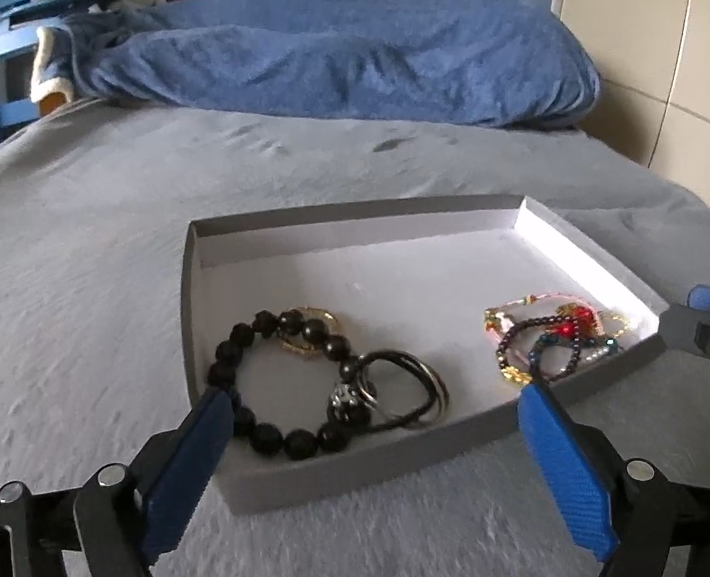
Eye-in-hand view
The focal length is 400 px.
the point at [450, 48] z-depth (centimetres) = 83.4
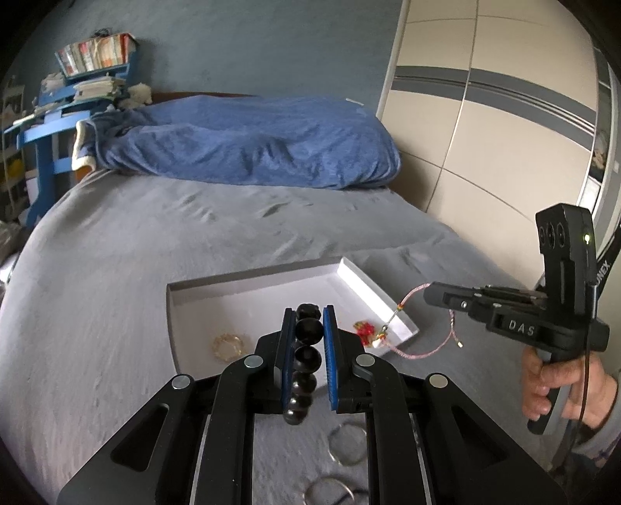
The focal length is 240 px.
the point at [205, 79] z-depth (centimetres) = 111.3
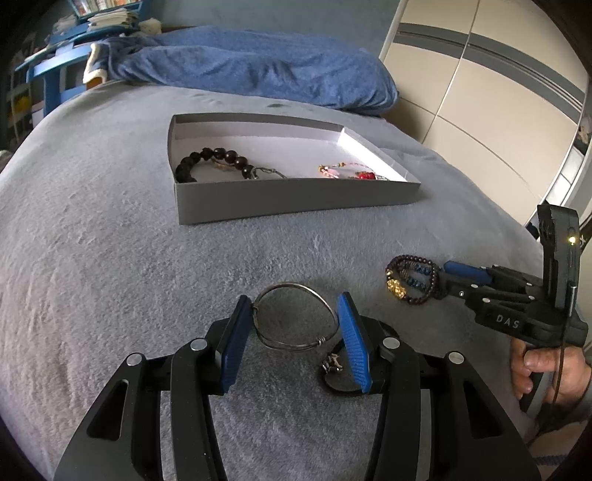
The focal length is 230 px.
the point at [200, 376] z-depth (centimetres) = 6.1
